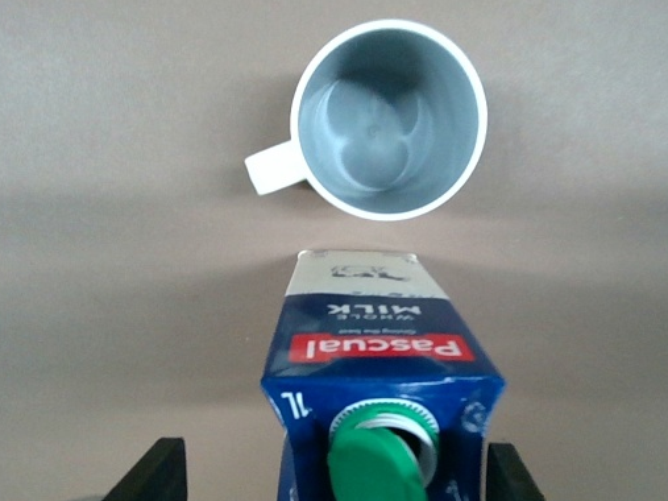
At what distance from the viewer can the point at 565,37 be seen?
0.977 feet

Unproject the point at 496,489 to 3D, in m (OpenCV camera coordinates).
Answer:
(0.043, 0.064, 0.131)

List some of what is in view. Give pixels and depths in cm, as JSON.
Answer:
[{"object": "milk", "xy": [385, 404], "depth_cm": 13.8}]

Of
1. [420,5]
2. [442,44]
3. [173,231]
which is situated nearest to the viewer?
[442,44]

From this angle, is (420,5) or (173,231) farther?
(173,231)

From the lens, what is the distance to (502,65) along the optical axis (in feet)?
0.99

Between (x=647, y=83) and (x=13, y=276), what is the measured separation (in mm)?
408

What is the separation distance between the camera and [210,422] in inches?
13.67

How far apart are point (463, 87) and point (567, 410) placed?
0.24m

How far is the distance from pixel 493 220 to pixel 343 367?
207 mm

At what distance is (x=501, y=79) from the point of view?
0.30 m

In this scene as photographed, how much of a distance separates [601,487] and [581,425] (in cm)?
5.6

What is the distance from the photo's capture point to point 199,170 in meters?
0.32

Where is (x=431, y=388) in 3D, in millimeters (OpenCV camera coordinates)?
(27, 38, 138)

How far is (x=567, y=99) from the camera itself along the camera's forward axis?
304mm

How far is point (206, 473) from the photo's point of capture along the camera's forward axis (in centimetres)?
35.5

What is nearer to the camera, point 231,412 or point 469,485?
point 469,485

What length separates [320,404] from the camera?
13.9 centimetres
